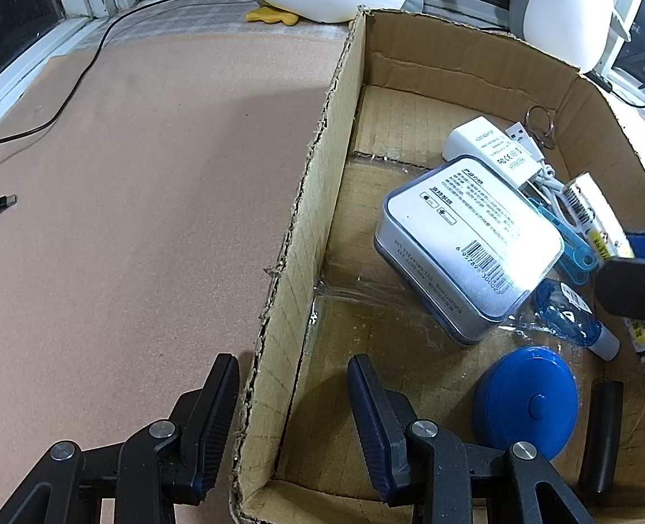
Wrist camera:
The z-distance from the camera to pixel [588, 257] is 13.2 cm.
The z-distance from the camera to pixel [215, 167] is 18.4 cm.
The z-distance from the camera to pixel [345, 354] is 13.2 cm.
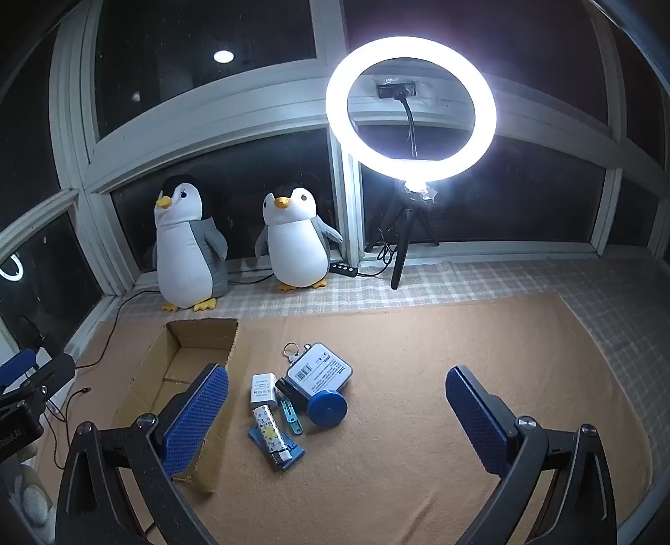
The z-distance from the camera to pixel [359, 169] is 48.3 cm.
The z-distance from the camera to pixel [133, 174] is 44.3 cm.
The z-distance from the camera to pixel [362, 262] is 60.6 cm.
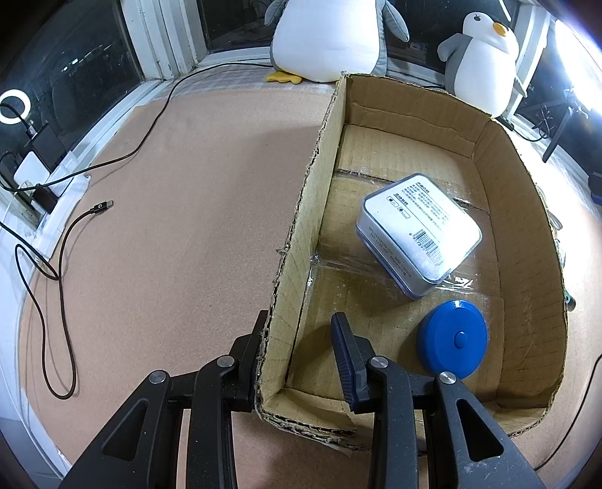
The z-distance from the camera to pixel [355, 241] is 15.4 cm.
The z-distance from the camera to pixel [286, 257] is 8.4 cm.
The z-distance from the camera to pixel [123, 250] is 16.1 cm.
